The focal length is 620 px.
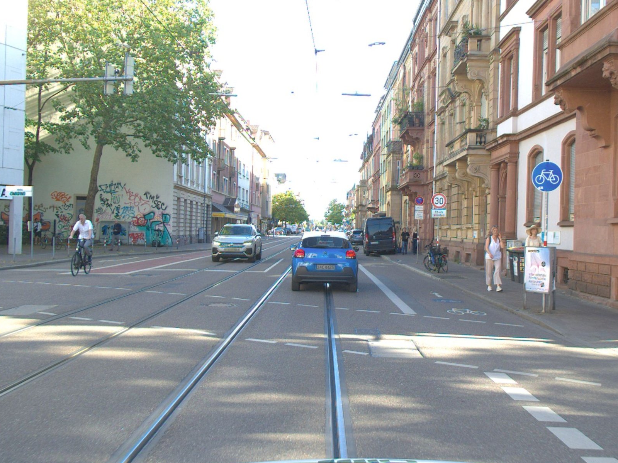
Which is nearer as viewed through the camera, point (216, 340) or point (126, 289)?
point (216, 340)

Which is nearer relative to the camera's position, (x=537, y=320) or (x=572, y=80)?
(x=537, y=320)

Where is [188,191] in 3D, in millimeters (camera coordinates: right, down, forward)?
(-9746, -3086, 51056)

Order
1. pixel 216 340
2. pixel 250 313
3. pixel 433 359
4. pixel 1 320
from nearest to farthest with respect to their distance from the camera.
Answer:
pixel 433 359 → pixel 216 340 → pixel 1 320 → pixel 250 313

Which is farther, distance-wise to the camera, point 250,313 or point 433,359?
point 250,313

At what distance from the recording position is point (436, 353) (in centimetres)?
797

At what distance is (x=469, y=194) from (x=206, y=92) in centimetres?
1729

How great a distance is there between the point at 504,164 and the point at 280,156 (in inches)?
1816

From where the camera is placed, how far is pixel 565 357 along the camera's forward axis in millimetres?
7994

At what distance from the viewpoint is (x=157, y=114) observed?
36914mm

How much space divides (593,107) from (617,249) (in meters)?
3.04

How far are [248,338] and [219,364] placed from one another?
1708 millimetres

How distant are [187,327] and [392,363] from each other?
12.0 ft

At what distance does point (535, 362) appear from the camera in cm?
762

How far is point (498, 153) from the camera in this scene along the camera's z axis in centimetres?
2347

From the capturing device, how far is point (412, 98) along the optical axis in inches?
1973

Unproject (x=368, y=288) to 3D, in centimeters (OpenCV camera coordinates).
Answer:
(162, 147, 1682)

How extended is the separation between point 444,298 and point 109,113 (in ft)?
98.8

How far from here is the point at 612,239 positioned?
13625mm

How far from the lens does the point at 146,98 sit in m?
38.6

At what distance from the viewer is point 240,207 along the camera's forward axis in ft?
238

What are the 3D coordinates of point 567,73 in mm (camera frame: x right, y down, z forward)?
(5508, -3209, 13035)

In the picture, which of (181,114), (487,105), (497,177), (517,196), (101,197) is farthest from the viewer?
(101,197)
